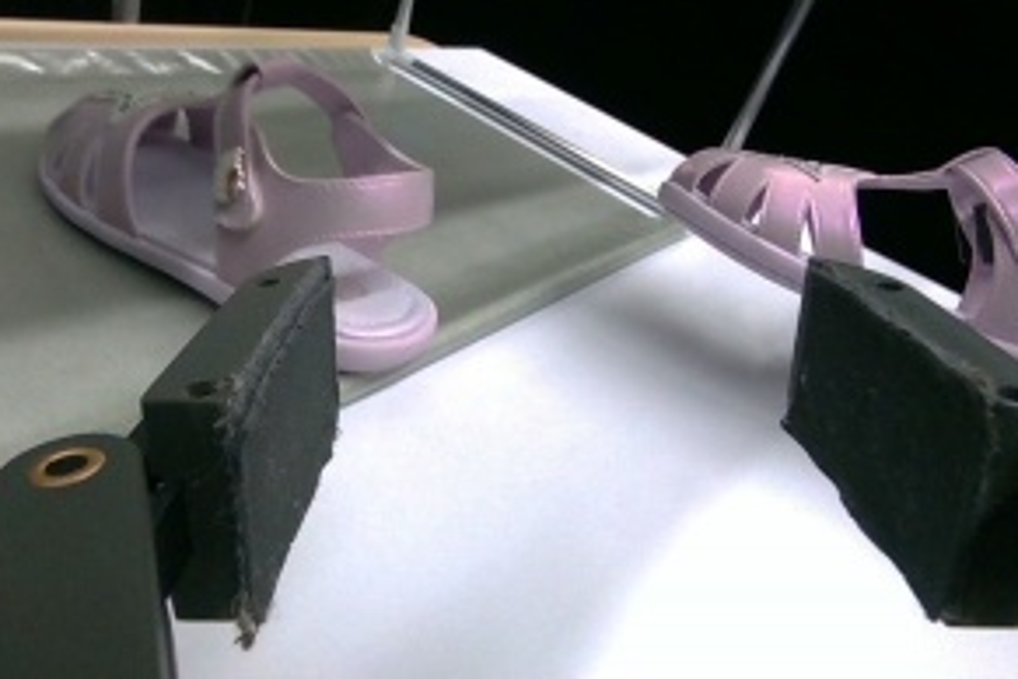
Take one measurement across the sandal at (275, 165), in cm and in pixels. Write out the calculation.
True size: about 8.4 cm
Edge pixels: (206, 296), (323, 77)
Size in the image = sqrt((323 - 206)^2 + (296 - 77)^2) = 248 px
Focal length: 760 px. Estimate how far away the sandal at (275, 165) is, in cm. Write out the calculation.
Distance = focal length * true size / size in the image = 760 * 8.4 / 248 = 25.7 cm
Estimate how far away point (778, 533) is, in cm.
24.6
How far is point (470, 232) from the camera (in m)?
0.357
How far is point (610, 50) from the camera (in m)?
1.312
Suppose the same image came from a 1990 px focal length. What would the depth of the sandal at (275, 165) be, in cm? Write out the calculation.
Distance = focal length * true size / size in the image = 1990 * 8.4 / 248 = 67.4 cm
